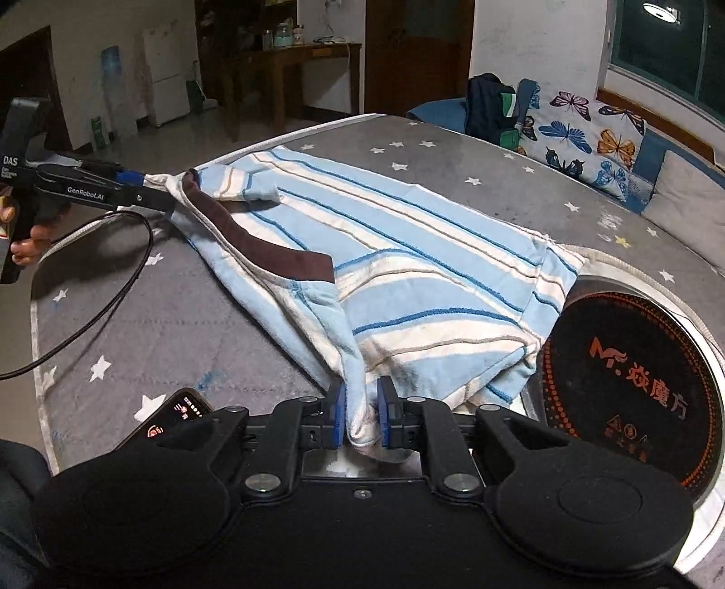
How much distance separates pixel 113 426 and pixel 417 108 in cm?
145.9

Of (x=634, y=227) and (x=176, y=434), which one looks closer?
(x=176, y=434)

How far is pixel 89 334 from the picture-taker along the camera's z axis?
25.4cm

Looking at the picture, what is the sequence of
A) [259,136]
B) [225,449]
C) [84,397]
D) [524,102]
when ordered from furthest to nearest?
1. [259,136]
2. [524,102]
3. [84,397]
4. [225,449]

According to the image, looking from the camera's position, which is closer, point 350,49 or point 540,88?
point 540,88

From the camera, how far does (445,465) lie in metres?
0.063

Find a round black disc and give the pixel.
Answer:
(634,362)

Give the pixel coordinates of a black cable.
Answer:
[119,297]

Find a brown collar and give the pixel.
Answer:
(281, 258)

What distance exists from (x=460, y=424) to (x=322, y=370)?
0.107 metres

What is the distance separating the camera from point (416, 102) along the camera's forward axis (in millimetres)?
2279

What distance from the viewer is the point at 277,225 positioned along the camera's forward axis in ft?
1.026

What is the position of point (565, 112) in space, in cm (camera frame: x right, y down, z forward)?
(98.0, -93.3, 124.5)

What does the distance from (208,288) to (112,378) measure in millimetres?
123

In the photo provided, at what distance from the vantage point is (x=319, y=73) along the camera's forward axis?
237.8 cm

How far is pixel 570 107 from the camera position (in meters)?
1.226

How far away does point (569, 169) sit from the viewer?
1268 millimetres

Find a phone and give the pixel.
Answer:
(176, 412)

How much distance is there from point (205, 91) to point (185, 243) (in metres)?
4.383

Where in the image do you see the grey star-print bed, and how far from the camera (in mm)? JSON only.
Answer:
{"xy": [158, 326], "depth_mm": 258}

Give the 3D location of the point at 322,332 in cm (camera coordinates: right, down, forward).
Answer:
(-2.3, 1.6, 18.2)

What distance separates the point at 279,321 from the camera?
22.3 centimetres
